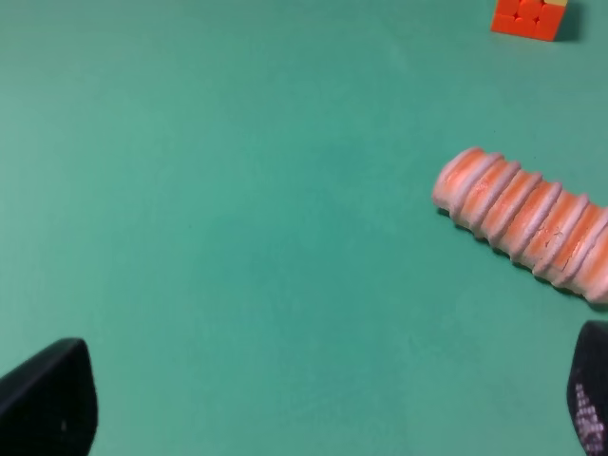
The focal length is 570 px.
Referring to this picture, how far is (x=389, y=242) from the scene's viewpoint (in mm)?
403

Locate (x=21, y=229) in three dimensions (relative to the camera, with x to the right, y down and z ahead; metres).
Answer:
(-0.204, -0.002, 0.411)

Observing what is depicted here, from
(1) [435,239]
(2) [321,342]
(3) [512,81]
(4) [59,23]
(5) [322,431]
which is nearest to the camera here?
(5) [322,431]

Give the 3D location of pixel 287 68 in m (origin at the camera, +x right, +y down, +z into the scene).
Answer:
(-0.019, -0.141, 0.500)

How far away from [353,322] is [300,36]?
281 mm

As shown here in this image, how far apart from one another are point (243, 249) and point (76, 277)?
0.370ft

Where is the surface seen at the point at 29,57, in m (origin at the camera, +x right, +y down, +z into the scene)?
(-0.244, -0.152, 0.508)

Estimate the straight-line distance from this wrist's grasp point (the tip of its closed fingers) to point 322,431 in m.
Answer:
0.227

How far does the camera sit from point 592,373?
98 mm

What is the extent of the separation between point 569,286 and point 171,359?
0.257 m

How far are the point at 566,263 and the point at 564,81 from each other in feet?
0.652

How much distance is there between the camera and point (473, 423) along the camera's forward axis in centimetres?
33.8

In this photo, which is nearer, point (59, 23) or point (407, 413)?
point (407, 413)

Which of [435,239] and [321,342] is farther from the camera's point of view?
[435,239]

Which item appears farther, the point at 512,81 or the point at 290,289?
the point at 512,81

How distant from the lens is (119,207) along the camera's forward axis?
0.421 meters

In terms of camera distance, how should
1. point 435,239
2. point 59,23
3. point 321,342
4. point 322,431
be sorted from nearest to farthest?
point 322,431
point 321,342
point 435,239
point 59,23

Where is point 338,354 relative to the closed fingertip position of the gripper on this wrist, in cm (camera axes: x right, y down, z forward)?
(1.5, 4.7, 23.5)

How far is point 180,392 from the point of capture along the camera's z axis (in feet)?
1.138

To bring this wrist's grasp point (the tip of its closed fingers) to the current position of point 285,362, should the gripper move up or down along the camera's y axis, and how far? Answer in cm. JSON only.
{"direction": "down", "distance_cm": 5.1}

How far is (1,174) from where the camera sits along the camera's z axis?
1.437 ft

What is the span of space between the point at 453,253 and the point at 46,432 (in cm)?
34.1

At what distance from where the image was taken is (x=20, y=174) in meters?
0.438

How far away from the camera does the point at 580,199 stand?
1.229 feet

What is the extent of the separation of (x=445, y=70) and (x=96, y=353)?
0.354 metres

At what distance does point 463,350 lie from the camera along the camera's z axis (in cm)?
36.1

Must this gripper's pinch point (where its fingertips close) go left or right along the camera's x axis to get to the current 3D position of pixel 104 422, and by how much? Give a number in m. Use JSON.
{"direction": "left", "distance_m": 0.037}
